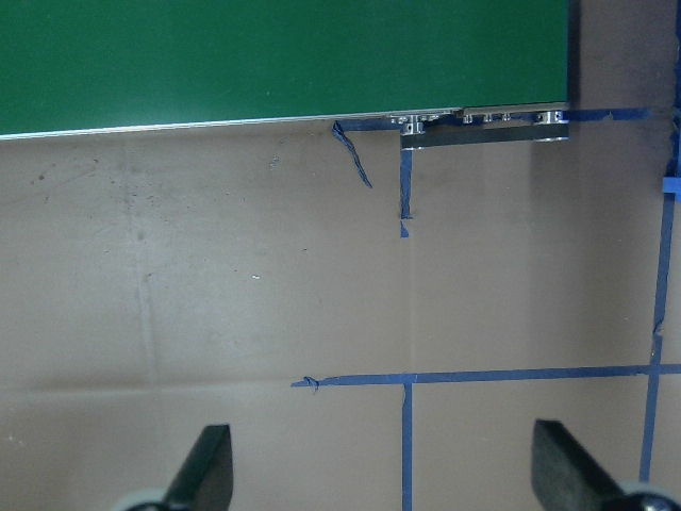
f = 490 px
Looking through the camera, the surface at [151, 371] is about 48.1 cm away.
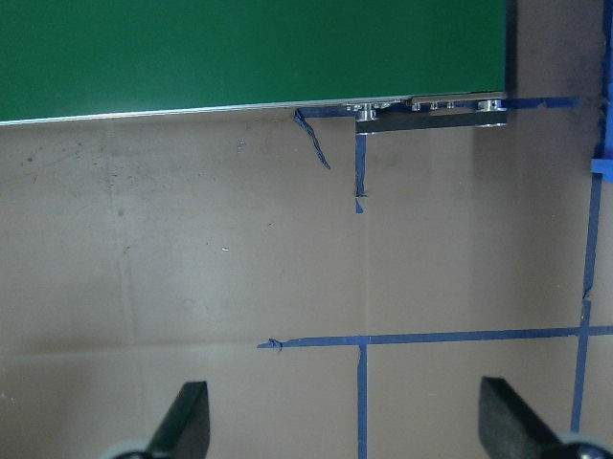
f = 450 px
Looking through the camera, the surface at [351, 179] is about 44.8 cm away.
